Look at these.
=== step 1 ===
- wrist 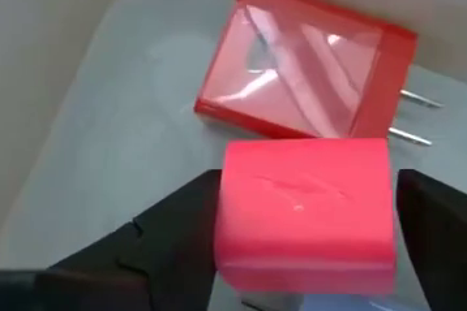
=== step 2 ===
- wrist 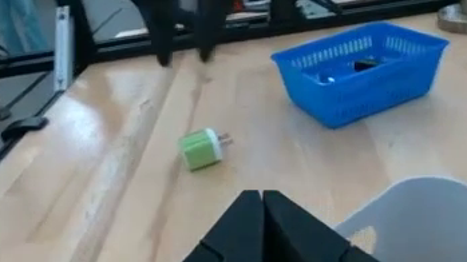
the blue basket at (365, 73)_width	167 mm
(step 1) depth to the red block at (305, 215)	88 mm
